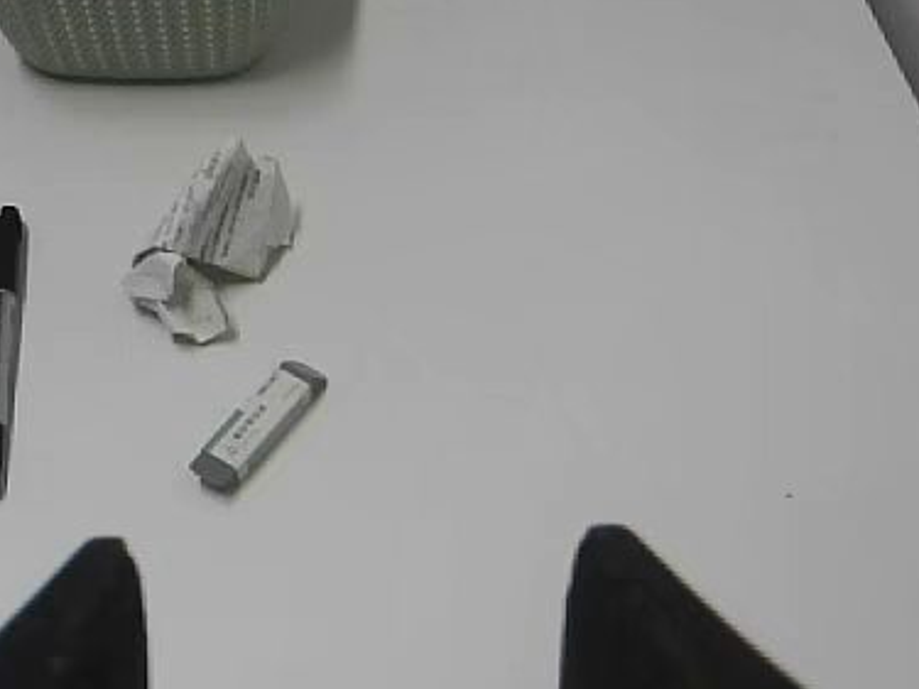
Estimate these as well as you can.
<question>Lateral offset direction of the pen seen at column 6, row 236 relative to the TCP: left or right?</question>
<answer>left</answer>
<question>Is the pen seen at column 6, row 236 still farther away than 20 centimeters along the line the tool tip is pointing?</question>
<answer>yes</answer>
